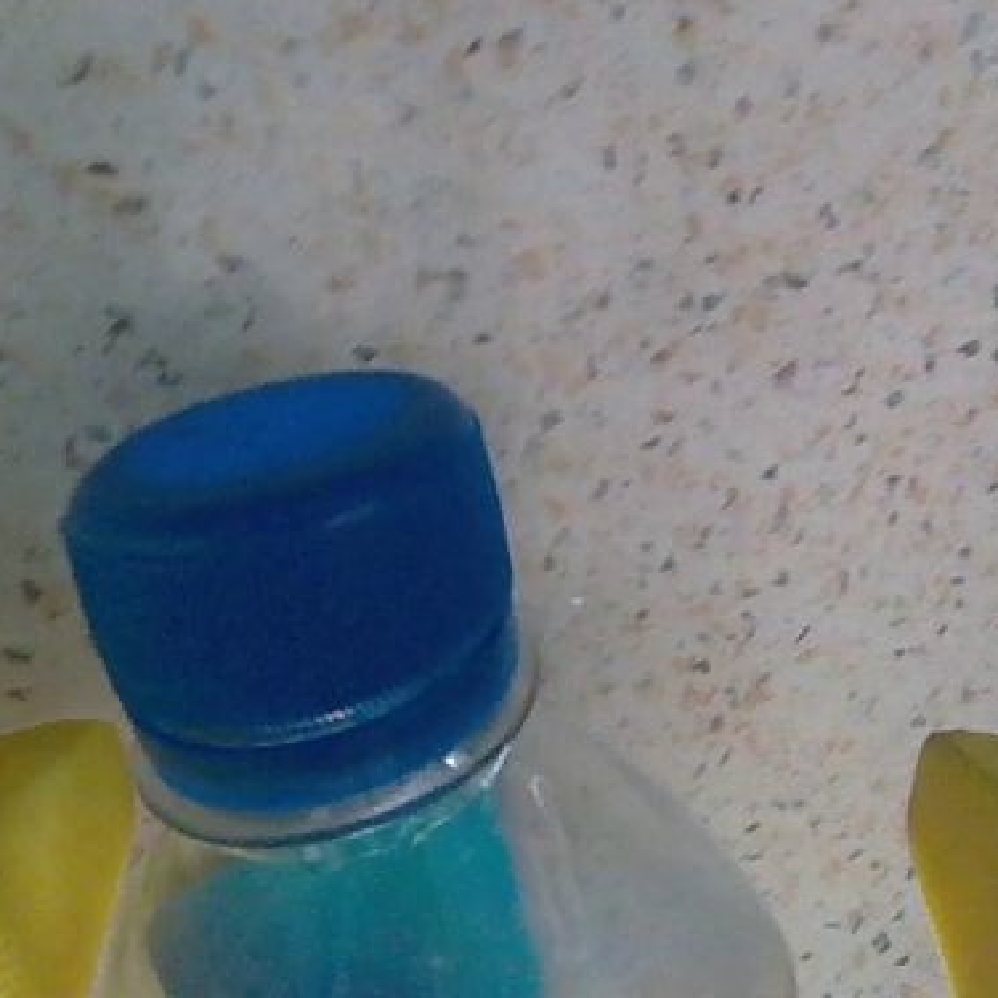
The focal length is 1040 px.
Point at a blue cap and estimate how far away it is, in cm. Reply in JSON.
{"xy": [293, 569], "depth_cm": 8.2}
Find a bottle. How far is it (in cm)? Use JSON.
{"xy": [391, 853], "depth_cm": 9.2}
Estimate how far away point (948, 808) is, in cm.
8.6
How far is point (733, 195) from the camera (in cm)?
12.0
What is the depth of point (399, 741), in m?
0.087
